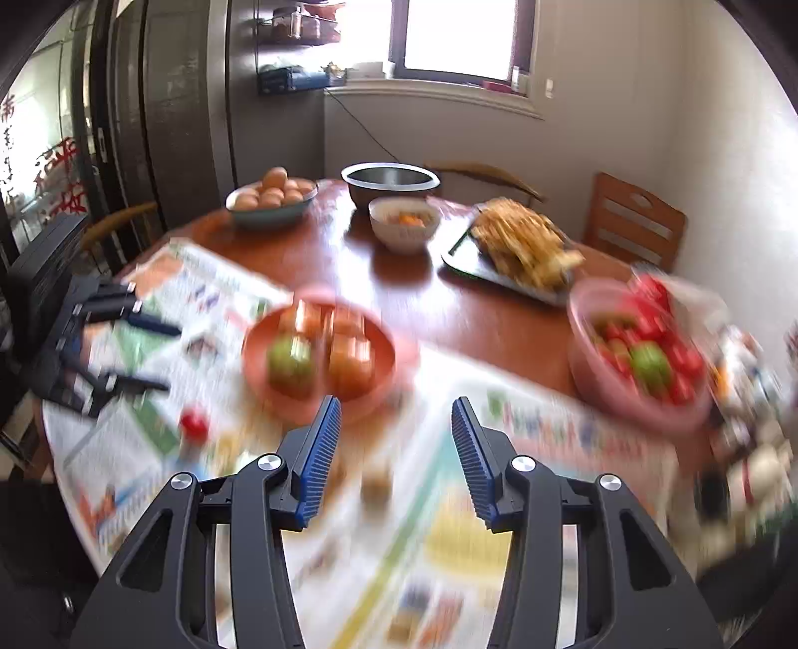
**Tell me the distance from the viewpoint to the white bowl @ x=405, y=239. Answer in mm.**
roughly 429 mm

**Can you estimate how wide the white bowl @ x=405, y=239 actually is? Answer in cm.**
roughly 9.7 cm

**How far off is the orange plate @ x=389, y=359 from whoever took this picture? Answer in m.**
roughly 0.277 m

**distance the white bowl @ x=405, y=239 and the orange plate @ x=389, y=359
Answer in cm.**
roughly 21.9 cm

